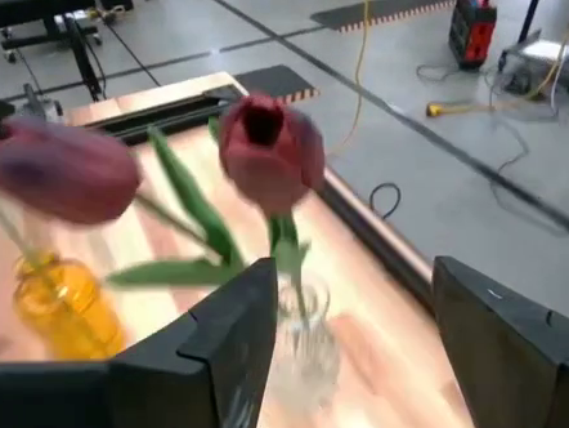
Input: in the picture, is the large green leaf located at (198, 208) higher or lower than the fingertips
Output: Higher.
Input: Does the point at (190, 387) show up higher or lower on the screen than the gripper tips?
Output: Lower.
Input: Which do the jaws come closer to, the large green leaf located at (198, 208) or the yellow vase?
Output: The large green leaf.
